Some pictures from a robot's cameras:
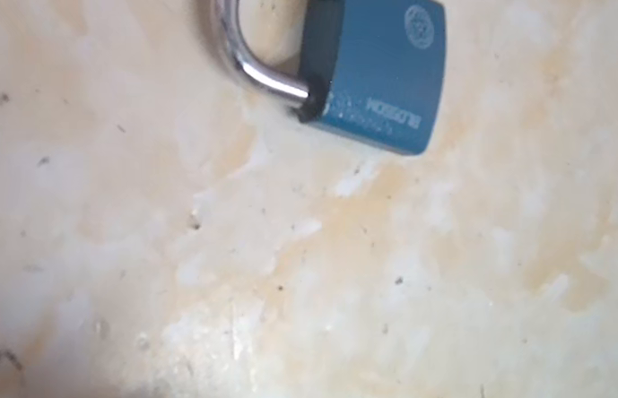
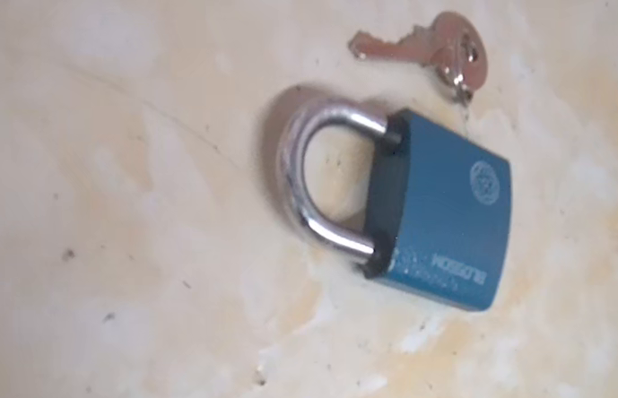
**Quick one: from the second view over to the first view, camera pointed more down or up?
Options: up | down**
down

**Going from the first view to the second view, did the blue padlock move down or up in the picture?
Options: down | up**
down

